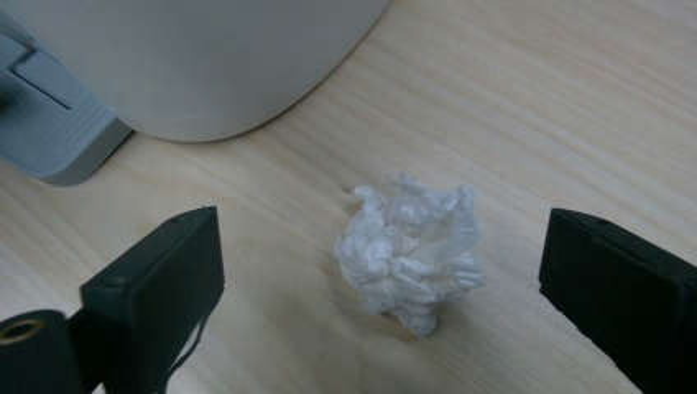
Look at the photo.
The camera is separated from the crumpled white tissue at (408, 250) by 10.9 cm.
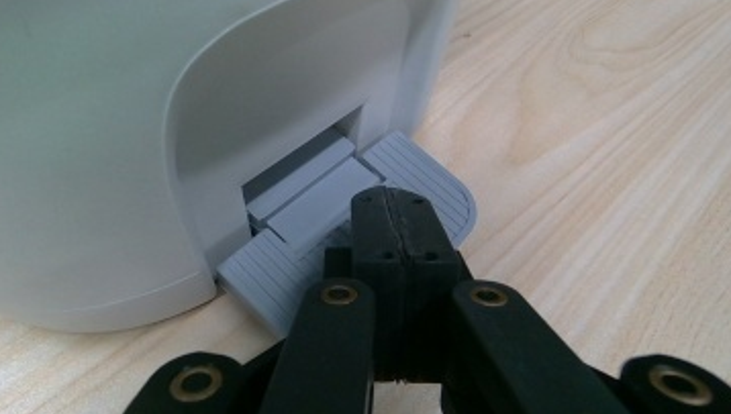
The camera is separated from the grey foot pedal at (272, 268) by 10.9 cm.
